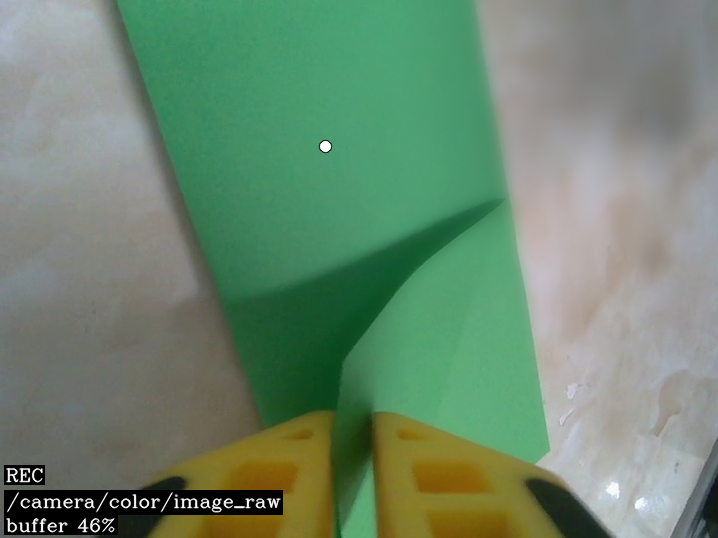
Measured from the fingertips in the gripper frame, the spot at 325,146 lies 0.7cm to the left, 5.3cm up and 3.5cm forward.
